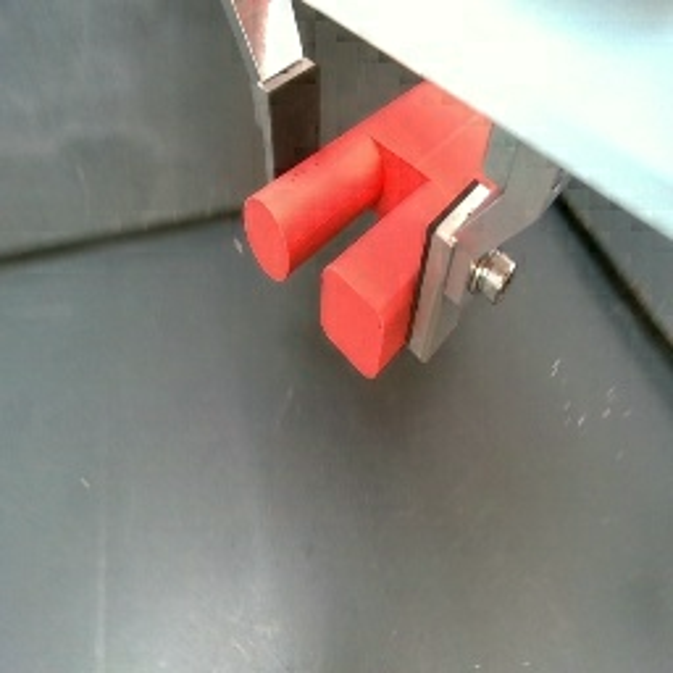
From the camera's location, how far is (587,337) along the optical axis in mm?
198

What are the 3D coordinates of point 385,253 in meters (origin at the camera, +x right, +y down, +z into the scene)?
(0.019, -0.021, 0.135)

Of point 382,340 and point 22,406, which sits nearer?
point 382,340

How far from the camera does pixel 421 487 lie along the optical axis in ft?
0.525

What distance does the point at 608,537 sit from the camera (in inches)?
6.02

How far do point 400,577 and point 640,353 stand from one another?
145mm

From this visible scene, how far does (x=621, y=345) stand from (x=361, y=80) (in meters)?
0.168

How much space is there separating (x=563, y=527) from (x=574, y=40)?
0.139m

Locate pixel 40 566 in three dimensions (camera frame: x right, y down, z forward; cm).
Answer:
(-10.0, 5.9, 14.2)

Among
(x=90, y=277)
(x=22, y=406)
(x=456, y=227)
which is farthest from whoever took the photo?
(x=90, y=277)

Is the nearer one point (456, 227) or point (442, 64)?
point (442, 64)

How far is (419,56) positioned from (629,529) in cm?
15.7

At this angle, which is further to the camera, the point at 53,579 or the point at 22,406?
the point at 22,406

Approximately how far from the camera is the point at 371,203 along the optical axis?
17.5cm

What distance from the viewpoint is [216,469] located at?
161 mm

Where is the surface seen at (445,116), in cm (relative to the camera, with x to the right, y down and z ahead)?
(5.1, -7.3, 17.9)

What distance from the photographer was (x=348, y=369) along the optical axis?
0.185m

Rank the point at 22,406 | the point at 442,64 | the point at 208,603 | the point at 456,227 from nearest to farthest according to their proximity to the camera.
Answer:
1. the point at 442,64
2. the point at 456,227
3. the point at 208,603
4. the point at 22,406

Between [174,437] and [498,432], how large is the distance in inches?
5.27

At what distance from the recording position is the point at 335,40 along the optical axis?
22.0 centimetres

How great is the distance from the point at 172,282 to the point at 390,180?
113mm

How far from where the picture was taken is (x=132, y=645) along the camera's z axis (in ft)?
0.432

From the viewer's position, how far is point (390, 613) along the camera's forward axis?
0.455 feet
